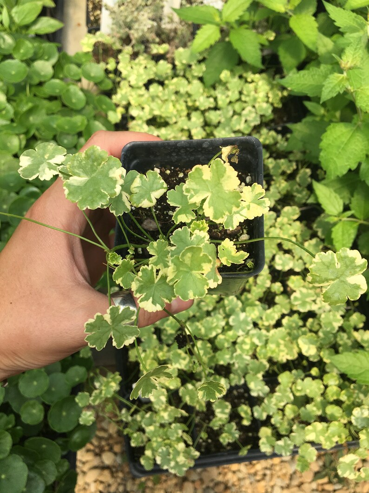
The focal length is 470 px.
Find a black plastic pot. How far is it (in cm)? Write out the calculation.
Pixel: (203, 156)
Edges: (168, 141), (264, 262)
Apparent span = sqrt((264 - 168)^2 + (262 - 141)^2) = 154 px
True span ≈ 10.1 cm
Distance = focal length * true span / apparent span = 470 * 10.1 / 154 = 30.8 cm
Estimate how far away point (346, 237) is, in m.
0.421
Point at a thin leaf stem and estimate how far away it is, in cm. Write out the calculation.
Pixel: (193, 338)
Edges: (165, 307), (207, 377)
Apparent span = sqrt((207 - 165)^2 + (377 - 307)^2) = 82 px
True span ≈ 4.8 cm
Distance = focal length * true span / apparent span = 470 * 4.8 / 82 = 27.5 cm
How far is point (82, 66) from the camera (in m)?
0.523
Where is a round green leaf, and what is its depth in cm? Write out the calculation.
Pixel: (44, 448)
Edges: (26, 440), (61, 456)
Apparent span = sqrt((61 - 26)^2 + (456 - 440)^2) = 38 px
True span ≈ 3.4 cm
Distance = focal length * true span / apparent span = 470 * 3.4 / 38 = 42.1 cm
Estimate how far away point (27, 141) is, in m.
0.513
